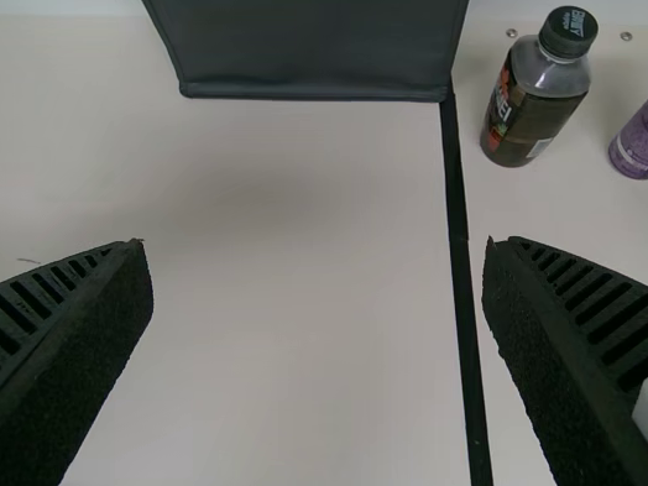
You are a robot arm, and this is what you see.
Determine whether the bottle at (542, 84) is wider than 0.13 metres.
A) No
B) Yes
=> A) No
